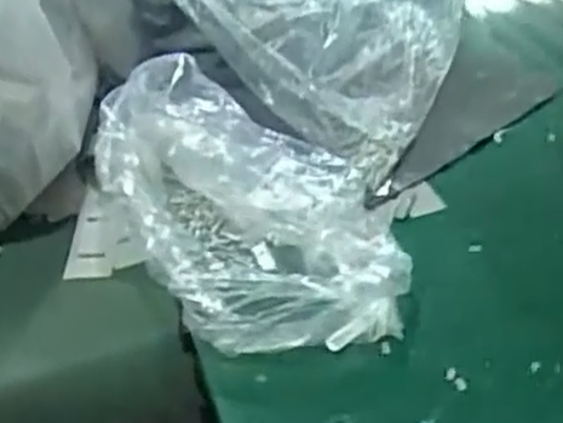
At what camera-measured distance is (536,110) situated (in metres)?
0.549

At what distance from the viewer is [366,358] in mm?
406

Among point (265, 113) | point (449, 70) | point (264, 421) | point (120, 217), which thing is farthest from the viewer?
point (449, 70)

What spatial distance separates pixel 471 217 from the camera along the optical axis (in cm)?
48.2

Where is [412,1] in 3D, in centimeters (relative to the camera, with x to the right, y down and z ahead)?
(9.7, -15.5, 63.3)

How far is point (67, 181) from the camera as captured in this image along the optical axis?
0.490m

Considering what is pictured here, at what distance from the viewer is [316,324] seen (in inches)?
15.81

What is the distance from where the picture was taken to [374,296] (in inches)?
16.07

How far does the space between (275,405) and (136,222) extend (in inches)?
4.86

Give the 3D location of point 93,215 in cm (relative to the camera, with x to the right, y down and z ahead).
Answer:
(-10.5, 0.2, 47.1)

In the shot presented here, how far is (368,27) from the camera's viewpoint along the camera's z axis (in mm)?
627

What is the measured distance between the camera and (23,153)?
447mm

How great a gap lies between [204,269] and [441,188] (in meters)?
0.159

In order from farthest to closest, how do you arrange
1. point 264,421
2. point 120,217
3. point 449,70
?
point 449,70 → point 120,217 → point 264,421

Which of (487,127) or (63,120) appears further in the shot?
(487,127)

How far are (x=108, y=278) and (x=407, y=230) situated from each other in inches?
6.43

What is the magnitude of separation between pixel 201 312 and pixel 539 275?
177mm

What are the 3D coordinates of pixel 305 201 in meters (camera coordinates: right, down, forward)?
(0.012, -0.005, 0.431)

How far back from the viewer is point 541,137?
53.5cm

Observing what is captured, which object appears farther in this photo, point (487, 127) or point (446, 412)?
point (487, 127)

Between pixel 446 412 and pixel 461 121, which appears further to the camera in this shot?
pixel 461 121

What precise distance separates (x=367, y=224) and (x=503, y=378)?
0.105 meters

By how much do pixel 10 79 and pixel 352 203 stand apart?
19.8 cm
